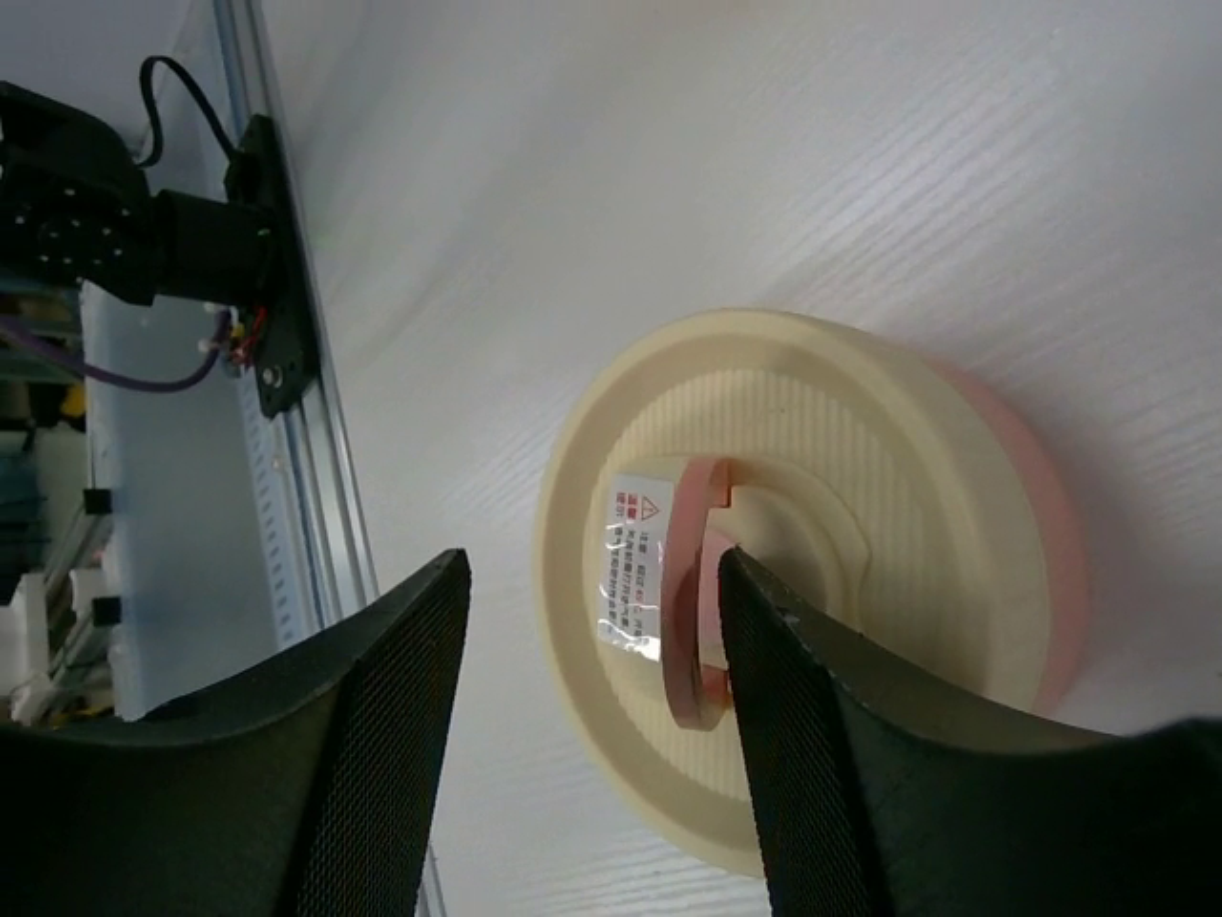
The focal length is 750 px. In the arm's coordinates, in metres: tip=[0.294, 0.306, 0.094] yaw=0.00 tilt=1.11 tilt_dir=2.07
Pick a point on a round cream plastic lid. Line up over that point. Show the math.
Round cream plastic lid: at (842, 428)
Going straight down, the gripper lands at: (632, 562)
Offset right in the image ~ 0.042 m
Offset up in the image ~ 0.026 m
Image right, in the arm's axes = (cos(yaw), sin(yaw)) = (cos(0.00), sin(0.00)) = (1.000, 0.000)
Image up, in the arm's axes = (-sin(yaw), cos(yaw)) = (0.000, 1.000)
Move = offset right * image right + offset up * image up = 0.042 * (1.000, 0.000) + 0.026 * (0.000, 1.000) = (0.042, 0.026) m
Goal = tip + move = (0.294, 0.306) + (0.042, 0.026) = (0.336, 0.332) m
Length of the move = sqrt(0.042**2 + 0.026**2) = 0.049 m
Lined up already (within 0.02 m)? 0.049 >= 0.02, so no
